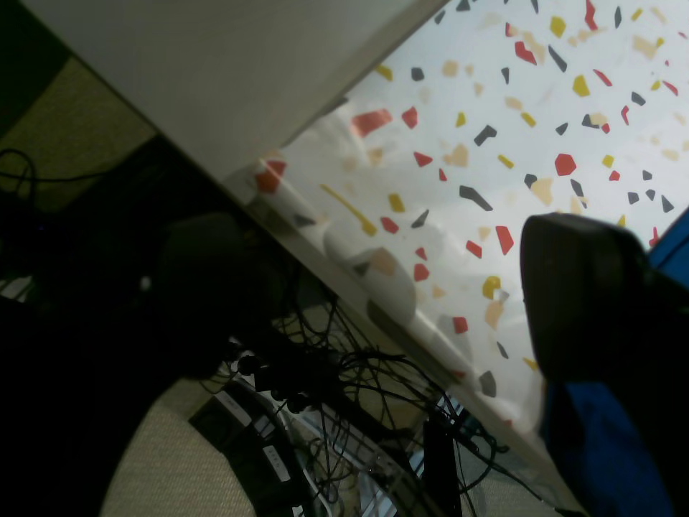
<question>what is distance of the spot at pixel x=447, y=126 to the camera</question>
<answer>7.5 inches</answer>
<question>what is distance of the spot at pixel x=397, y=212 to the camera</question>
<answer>7.0 inches</answer>
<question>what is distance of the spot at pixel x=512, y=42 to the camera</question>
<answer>8.0 inches</answer>
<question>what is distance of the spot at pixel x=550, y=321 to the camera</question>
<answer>3.1 inches</answer>
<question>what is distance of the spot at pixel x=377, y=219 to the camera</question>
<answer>6.6 inches</answer>
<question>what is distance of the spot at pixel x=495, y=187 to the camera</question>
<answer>7.6 inches</answer>
